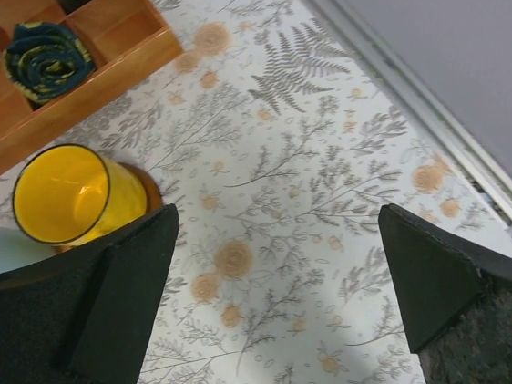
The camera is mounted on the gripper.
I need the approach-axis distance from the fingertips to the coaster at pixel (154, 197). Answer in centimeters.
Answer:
Approx. 14.2 centimeters.
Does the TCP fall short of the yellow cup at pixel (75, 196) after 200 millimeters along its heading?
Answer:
No.
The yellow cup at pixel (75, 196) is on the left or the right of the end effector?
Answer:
Left for the yellow cup at pixel (75, 196).
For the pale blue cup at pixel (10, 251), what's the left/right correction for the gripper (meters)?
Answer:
For the pale blue cup at pixel (10, 251): 0.229 meters left.
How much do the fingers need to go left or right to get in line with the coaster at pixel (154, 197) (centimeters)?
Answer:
Just about 13.6 centimeters left.
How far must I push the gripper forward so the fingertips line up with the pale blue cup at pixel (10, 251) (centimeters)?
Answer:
About 5.7 centimeters.
